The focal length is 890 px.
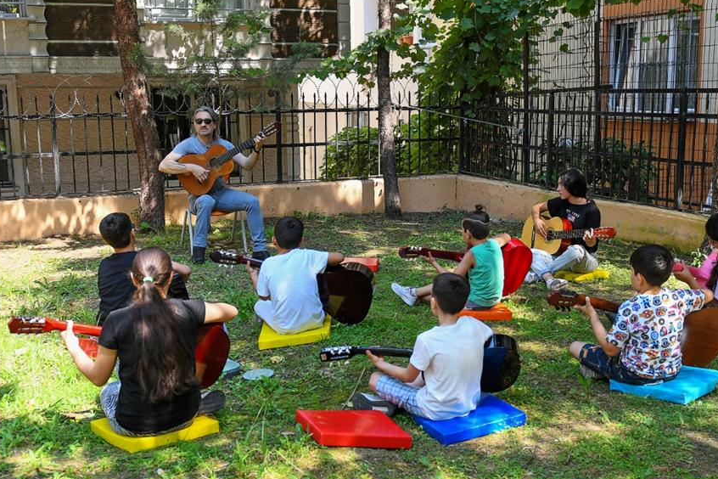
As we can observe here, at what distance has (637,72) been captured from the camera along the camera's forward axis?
12.2 metres

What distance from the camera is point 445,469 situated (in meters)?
4.36

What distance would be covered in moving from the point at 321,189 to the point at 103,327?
7.78 meters

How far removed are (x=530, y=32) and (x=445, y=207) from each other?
2.74 m

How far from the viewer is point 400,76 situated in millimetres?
13221

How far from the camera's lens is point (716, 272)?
607 cm

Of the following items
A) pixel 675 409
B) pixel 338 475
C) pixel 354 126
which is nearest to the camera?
pixel 338 475

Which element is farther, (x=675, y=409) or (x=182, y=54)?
(x=182, y=54)

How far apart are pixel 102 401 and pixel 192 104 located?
920cm

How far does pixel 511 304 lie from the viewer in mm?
7491

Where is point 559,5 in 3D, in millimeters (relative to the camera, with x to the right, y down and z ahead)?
(2513, -2926, 11048)

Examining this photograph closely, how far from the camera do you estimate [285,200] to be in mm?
11757

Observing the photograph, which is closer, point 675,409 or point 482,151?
point 675,409

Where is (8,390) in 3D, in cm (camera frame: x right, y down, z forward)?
(-211, 91, 542)

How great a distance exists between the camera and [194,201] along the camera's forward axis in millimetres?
9243

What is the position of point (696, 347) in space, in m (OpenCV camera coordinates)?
(2.12, 0.68, 5.48)

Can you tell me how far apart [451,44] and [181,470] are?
9.44 meters

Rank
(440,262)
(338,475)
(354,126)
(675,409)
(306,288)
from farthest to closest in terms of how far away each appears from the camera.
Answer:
(354,126)
(440,262)
(306,288)
(675,409)
(338,475)

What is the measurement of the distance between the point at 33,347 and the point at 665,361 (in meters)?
4.19

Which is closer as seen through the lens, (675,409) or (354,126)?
(675,409)

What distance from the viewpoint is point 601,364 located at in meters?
5.46

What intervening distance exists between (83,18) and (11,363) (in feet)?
34.3

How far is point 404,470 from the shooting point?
4376 millimetres
